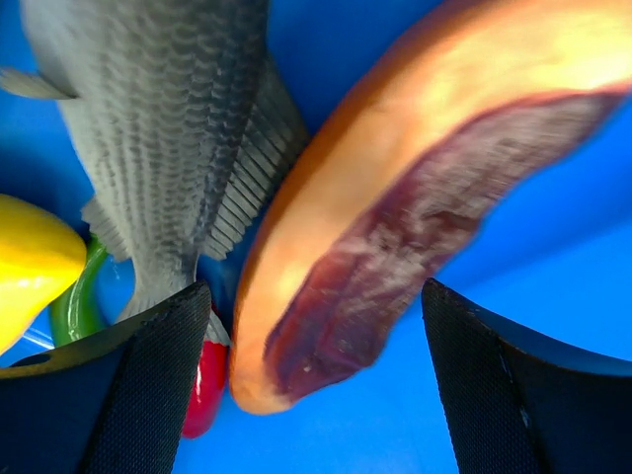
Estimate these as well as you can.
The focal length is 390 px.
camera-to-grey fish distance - 10.8 cm
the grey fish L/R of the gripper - Left
